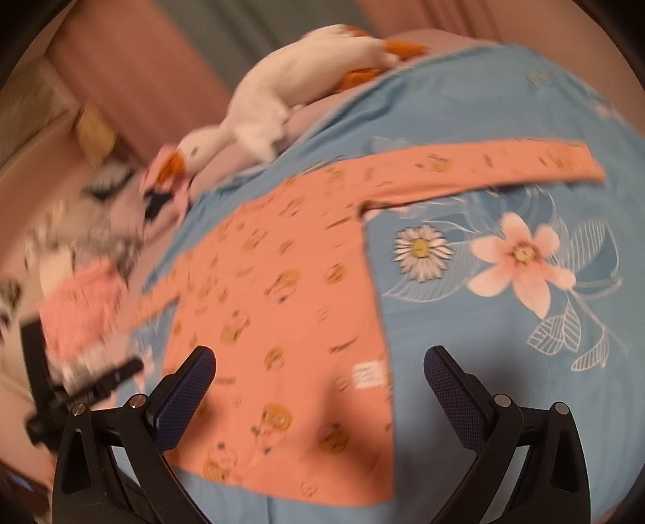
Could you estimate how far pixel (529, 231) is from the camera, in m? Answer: Roughly 0.183 metres.
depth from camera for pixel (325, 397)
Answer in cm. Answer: Roughly 20.2 centimetres.
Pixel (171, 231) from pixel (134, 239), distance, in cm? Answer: Roughly 33.3 centimetres.
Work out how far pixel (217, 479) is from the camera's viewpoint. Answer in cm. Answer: Roughly 18.9 centimetres.
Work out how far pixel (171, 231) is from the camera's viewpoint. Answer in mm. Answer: Roughly 735 millimetres.
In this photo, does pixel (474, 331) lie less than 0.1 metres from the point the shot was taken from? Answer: No.
